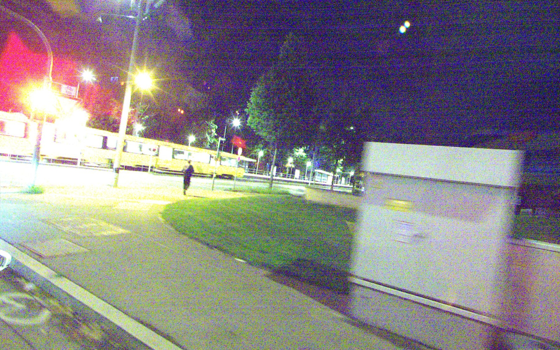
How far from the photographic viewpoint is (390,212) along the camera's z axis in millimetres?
3076

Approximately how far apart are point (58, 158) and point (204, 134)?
107 feet

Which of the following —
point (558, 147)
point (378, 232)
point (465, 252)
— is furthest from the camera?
point (558, 147)

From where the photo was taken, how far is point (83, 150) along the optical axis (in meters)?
25.7

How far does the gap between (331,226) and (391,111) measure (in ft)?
13.0

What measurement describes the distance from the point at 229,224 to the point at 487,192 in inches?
202

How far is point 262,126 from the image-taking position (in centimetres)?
2775

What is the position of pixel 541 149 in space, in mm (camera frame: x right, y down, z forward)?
(35890, -4438, 39728)

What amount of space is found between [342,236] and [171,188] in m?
14.8

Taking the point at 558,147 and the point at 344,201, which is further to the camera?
the point at 558,147

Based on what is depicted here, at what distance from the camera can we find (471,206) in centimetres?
274

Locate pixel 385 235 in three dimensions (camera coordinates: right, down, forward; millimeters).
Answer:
(1107, 540, 3059)

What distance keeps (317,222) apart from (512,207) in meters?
4.44

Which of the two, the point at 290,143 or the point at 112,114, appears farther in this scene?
the point at 112,114

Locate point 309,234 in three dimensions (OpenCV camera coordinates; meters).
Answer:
(0.59, 1.04, 6.09)

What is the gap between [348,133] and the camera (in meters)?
35.2

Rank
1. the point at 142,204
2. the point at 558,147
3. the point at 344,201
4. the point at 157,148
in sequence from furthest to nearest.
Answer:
1. the point at 558,147
2. the point at 157,148
3. the point at 142,204
4. the point at 344,201

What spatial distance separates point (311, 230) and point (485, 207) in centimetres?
387

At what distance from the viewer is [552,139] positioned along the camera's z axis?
38720mm

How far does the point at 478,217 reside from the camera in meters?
2.70

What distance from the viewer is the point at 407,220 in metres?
2.99

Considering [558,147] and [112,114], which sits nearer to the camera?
[558,147]

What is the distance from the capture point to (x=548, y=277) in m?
2.72
